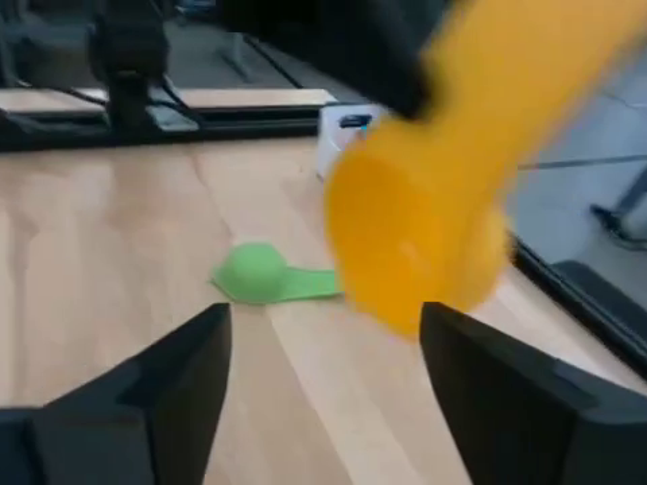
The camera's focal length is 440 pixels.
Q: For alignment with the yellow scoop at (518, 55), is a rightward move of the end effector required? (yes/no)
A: yes
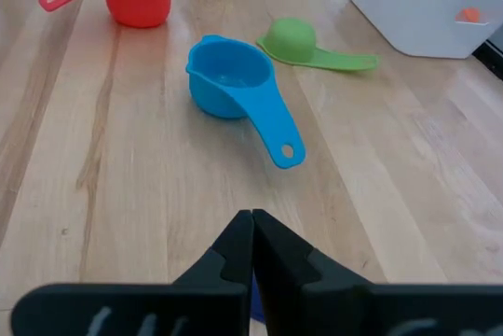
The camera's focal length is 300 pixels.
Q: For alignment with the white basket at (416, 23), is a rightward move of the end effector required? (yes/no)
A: yes
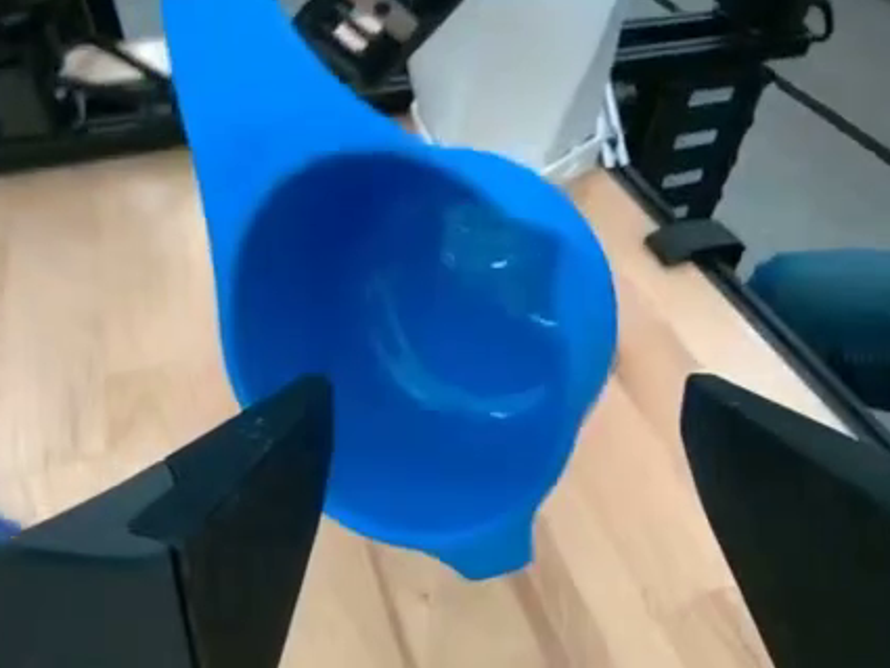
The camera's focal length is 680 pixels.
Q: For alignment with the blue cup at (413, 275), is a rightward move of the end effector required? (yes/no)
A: no
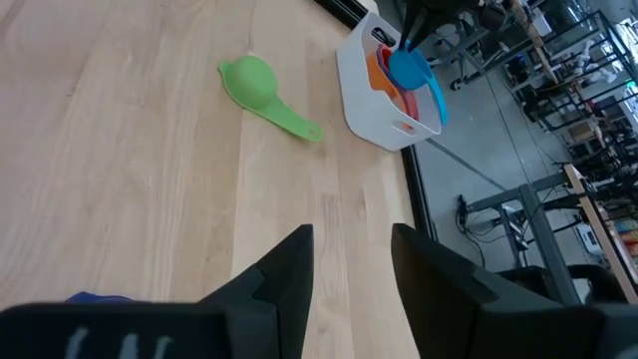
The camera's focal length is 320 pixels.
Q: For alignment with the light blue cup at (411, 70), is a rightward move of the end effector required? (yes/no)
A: yes
